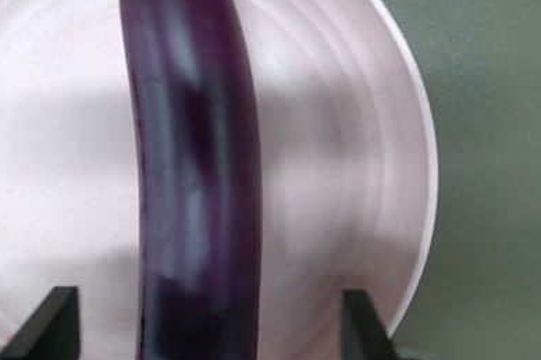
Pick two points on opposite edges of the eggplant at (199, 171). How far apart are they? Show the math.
Actual span ≈ 3.4 cm
Endpoints: (139, 173), (260, 169)
Apparent span = √((260 - 139)² + (173 - 169)²) = 121 px
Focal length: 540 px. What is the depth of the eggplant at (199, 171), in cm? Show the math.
Distance = focal length · actual span / apparent span = 540 · 3.4 / 121 = 15.2 cm
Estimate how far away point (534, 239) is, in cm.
19.4
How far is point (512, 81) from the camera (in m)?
0.192
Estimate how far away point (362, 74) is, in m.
0.178
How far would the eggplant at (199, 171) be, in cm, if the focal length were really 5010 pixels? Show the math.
Distance = focal length · actual span / apparent span = 5010 · 3.4 / 121 = 140.8 cm
